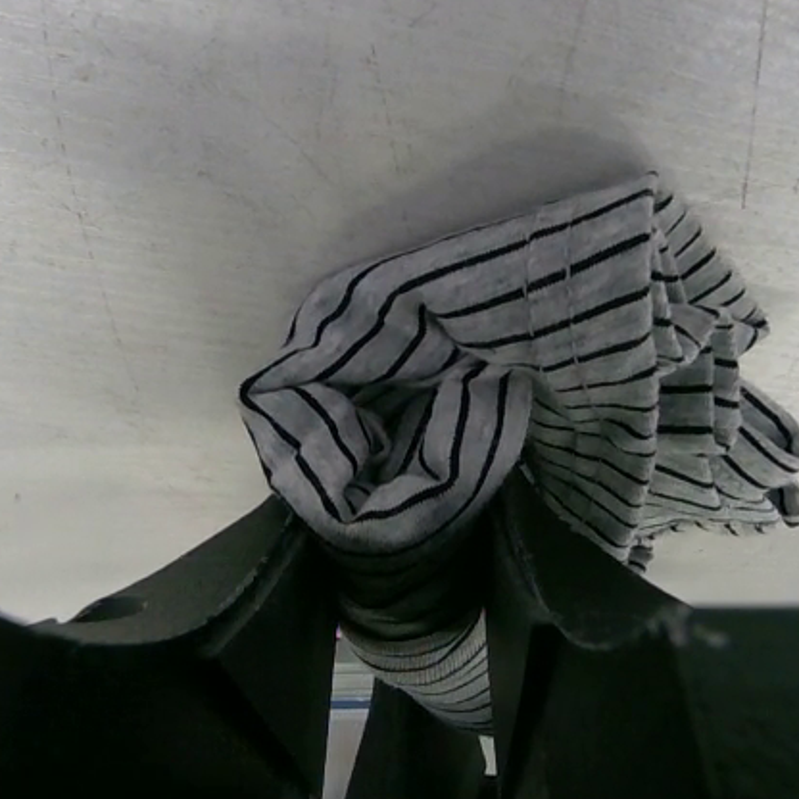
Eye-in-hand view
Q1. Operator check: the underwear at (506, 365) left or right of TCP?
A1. right

